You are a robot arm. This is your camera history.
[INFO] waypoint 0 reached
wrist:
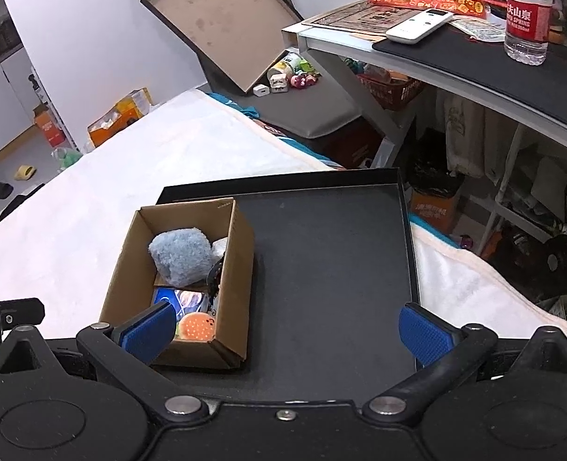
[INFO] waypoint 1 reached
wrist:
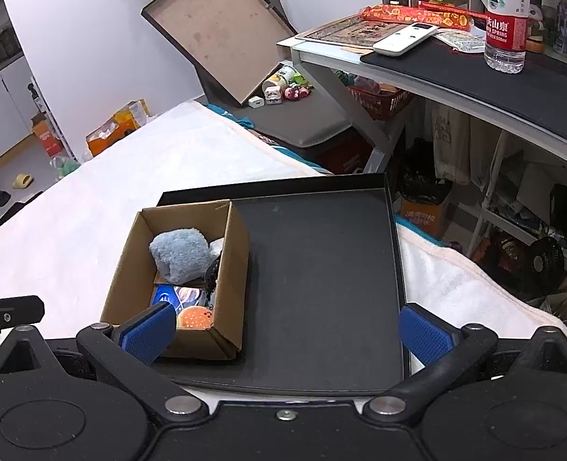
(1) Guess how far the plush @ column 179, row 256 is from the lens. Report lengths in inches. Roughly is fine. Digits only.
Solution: 17
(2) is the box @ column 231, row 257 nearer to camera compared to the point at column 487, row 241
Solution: Yes.
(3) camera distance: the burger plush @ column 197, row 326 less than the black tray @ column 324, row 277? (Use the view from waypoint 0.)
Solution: Yes.
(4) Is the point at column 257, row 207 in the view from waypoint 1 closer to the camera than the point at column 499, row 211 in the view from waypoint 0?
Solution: Yes.
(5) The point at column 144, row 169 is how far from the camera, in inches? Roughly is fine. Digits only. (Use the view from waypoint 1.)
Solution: 30
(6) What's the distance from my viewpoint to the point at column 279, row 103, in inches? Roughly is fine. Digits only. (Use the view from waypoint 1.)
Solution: 36
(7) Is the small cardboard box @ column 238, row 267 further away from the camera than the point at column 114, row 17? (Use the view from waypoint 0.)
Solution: No.
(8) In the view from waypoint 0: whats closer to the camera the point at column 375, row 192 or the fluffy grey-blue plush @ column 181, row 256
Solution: fluffy grey-blue plush @ column 181, row 256
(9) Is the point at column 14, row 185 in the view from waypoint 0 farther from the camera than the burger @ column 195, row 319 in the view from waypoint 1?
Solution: Yes.
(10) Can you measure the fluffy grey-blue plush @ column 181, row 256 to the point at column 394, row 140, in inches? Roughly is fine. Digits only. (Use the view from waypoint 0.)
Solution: 25
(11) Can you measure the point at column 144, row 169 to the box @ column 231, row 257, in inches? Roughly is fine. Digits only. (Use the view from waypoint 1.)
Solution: 18
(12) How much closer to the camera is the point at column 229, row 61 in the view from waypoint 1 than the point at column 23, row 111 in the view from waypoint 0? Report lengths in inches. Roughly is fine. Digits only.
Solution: 45
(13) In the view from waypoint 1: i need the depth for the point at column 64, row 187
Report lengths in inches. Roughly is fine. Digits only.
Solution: 31
